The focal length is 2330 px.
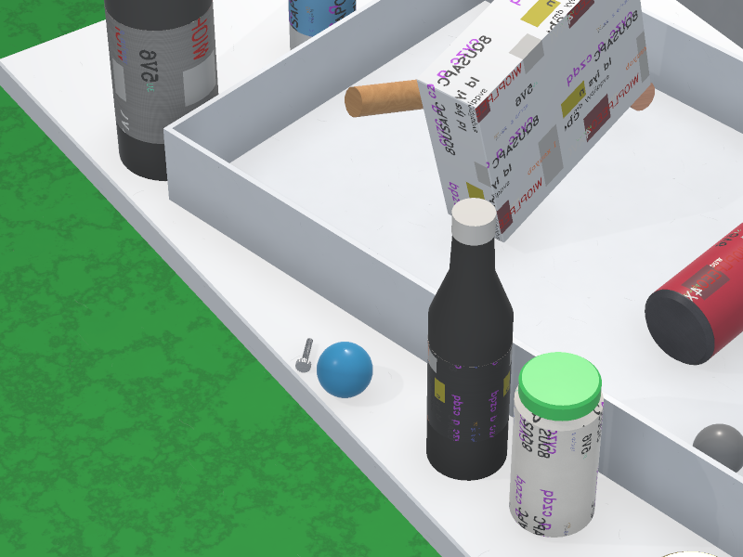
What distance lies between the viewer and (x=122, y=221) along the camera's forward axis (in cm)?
333.3

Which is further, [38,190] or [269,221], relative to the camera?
[38,190]

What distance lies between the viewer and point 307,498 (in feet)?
9.596

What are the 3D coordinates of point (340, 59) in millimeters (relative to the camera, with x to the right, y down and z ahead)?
(-27, -191, 2029)

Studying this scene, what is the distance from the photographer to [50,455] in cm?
298.5

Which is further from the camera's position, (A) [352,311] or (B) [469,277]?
(A) [352,311]

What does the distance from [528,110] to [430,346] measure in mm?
258

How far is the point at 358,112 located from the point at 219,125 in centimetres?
15.2

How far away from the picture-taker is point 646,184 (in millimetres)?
1954

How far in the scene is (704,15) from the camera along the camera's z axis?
3.270 meters

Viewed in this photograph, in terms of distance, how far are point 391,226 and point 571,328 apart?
18.7cm

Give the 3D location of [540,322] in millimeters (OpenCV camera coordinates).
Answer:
(133, 35, 1826)

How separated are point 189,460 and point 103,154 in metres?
1.040

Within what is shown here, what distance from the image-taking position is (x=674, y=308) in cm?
175.8

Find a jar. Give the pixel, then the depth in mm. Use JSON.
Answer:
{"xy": [555, 445], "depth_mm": 1591}

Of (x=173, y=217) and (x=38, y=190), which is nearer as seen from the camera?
(x=173, y=217)

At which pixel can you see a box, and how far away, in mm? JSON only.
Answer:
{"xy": [529, 97], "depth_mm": 1802}

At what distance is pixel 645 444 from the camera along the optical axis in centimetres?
165.2

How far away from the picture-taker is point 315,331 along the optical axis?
1.824 metres
